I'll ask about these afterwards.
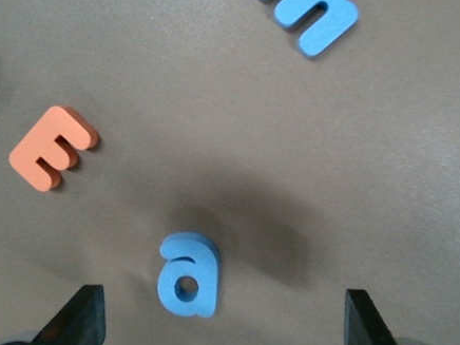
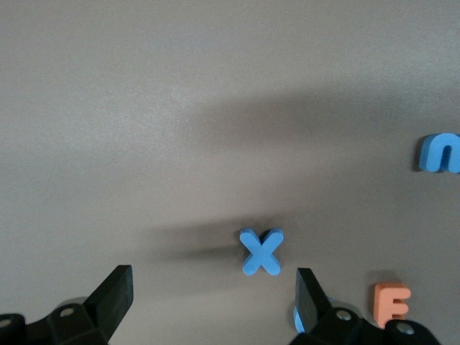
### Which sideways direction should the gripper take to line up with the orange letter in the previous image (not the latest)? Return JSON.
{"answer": "left"}

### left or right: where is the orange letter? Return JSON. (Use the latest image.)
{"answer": "right"}

